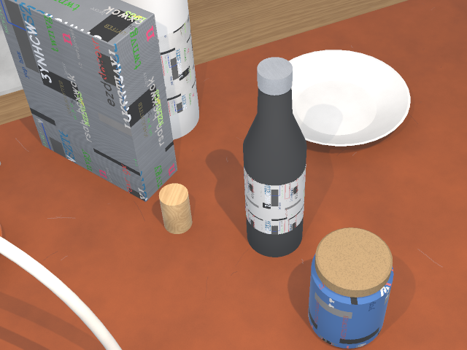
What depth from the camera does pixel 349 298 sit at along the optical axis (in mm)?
614

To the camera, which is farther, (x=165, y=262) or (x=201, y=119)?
(x=201, y=119)

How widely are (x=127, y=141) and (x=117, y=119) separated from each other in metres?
0.03

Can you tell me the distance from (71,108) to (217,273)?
0.24 meters

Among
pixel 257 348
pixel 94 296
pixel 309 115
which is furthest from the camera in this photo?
pixel 309 115

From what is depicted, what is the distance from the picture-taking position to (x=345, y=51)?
3.078 feet

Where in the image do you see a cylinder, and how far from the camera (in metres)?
[175, 208], 0.745 metres

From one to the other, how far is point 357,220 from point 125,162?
260 millimetres

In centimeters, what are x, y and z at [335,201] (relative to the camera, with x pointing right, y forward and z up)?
(11.4, 79.9, -3.0)

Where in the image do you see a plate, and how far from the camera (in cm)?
(346, 98), 90.7 cm

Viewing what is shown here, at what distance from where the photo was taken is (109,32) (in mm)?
659

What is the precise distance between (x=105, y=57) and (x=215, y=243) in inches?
9.14

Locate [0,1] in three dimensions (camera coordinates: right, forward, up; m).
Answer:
(-0.234, 0.715, 0.174)

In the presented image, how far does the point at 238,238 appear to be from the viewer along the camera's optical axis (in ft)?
2.53

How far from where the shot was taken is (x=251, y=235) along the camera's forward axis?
74.6 cm

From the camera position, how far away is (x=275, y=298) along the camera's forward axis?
2.355 feet

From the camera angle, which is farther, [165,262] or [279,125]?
[165,262]

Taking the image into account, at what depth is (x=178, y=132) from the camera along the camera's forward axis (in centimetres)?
87.0

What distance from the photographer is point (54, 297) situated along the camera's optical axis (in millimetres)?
729
